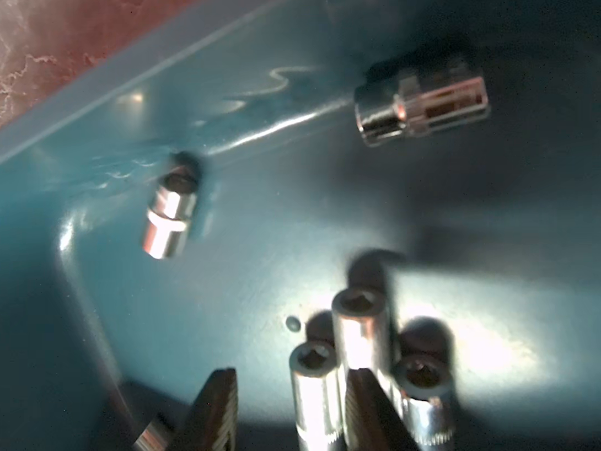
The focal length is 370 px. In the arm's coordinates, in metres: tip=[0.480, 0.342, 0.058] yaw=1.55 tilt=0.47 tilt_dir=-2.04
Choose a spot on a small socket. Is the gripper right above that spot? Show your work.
Small socket: at (312, 362)
Where the gripper would land: (331, 311)
Gap right in the image: about -0.004 m
Gap up in the image: about -0.013 m
Image right, in the arm's axes = (cos(yaw), sin(yaw)) = (cos(1.55), sin(1.55)) = (0.021, 1.000)
Image up, in the arm's axes = (-sin(yaw), cos(yaw)) = (-1.000, 0.021)
Move = gap right * image right + gap up * image up = -0.004 * (0.021, 1.000) + (-0.013) * (-1.000, 0.021) = (0.013, -0.004) m
New position = tip + move = (0.480, 0.342) + (0.013, -0.004) = (0.493, 0.338) m
Length of the move = sqrt(0.013^2 + (-0.004)^2) = 0.014 m
Lined up (within 0.02 m)? 0.014 < 0.02, so yes
